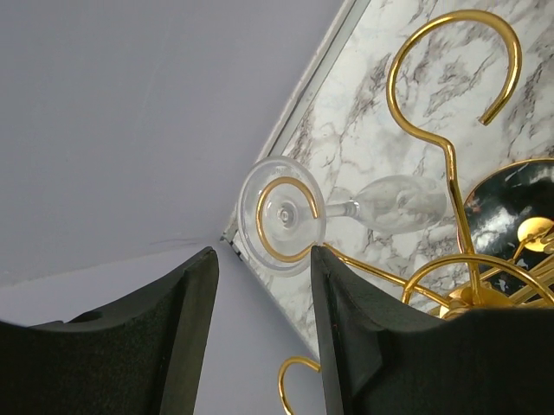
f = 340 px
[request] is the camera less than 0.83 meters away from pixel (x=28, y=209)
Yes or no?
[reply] yes
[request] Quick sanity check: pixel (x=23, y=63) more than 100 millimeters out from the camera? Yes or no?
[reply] yes
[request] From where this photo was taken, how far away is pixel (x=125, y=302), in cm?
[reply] Depth: 8.6 centimeters.
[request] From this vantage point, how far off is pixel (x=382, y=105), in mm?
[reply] Somewhere near 465 millimeters.
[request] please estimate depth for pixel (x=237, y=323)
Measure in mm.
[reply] Close to 606 millimeters.
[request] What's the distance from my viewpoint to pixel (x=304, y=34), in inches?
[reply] I'd say 19.5 inches.
